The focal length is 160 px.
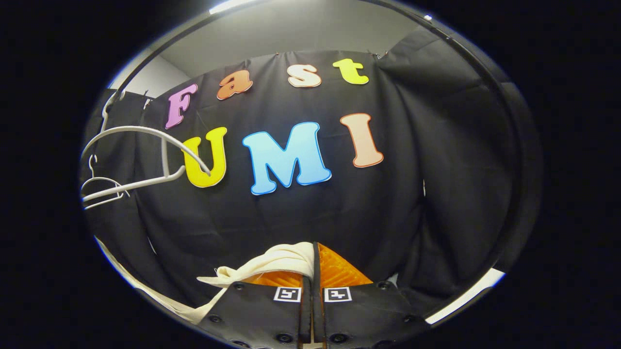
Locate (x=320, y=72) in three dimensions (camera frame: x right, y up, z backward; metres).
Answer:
(0.054, 0.696, -0.699)

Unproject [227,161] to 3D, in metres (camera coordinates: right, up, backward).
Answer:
(-0.378, 0.088, -0.619)

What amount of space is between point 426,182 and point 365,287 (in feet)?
2.747

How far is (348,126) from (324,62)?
1.778ft

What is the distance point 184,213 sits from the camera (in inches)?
22.23

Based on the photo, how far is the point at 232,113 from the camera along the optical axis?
2.067ft

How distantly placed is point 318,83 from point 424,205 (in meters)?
0.988

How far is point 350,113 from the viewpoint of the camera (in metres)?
0.703

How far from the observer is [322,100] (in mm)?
688

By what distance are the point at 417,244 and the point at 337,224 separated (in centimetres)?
62.1

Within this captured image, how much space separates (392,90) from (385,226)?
35.89 inches

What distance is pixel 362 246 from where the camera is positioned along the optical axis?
0.727 metres

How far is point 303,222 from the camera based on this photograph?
2.185 ft

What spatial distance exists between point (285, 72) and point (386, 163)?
79.6 cm

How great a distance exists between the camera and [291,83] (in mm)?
675

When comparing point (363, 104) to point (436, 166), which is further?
point (363, 104)

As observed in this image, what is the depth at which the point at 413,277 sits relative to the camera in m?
0.681

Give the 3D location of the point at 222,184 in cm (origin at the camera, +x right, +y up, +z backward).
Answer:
(-39.6, -3.3, -61.2)

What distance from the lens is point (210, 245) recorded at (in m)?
0.588

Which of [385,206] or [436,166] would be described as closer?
[436,166]
